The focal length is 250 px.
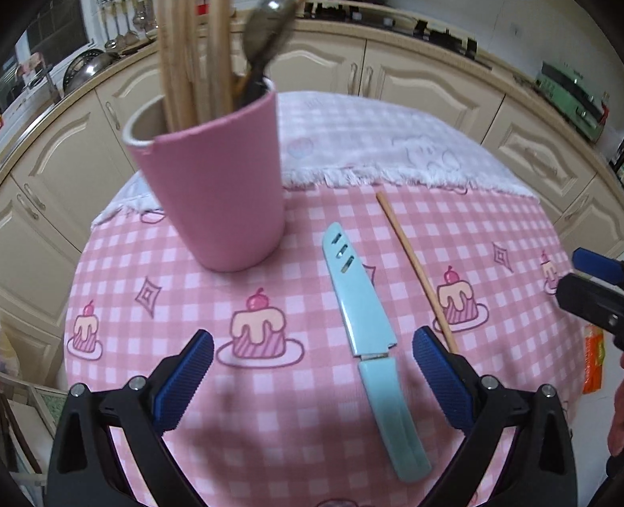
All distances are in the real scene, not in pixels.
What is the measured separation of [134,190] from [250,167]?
0.194 meters

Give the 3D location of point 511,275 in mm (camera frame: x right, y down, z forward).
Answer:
(185, 18, 171)

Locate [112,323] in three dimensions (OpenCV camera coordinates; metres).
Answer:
(-0.157, 0.053, 0.139)

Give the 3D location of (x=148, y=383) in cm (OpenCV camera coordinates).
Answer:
(-5.8, 4.5, 6.3)

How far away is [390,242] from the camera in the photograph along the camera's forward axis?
0.183 m

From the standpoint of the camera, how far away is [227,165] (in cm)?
9.6

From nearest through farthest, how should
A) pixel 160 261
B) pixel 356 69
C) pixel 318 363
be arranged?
1. pixel 318 363
2. pixel 160 261
3. pixel 356 69

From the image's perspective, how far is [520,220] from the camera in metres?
0.206

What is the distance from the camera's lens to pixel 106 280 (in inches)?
6.19

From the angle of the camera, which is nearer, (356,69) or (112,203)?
(112,203)

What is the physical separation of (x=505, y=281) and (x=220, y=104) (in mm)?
254

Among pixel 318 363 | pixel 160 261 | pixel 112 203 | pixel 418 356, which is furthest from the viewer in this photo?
pixel 112 203

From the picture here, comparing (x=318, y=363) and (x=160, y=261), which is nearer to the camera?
(x=318, y=363)

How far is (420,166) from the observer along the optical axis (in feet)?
0.755

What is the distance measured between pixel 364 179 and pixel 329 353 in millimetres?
152

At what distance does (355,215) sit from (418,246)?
0.187 ft

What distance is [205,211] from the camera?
4.40 inches

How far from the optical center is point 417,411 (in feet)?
0.396

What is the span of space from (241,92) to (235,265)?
0.110 m

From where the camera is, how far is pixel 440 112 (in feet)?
1.812

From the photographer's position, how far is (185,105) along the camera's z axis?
11.0 cm

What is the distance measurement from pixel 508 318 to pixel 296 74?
0.861 metres
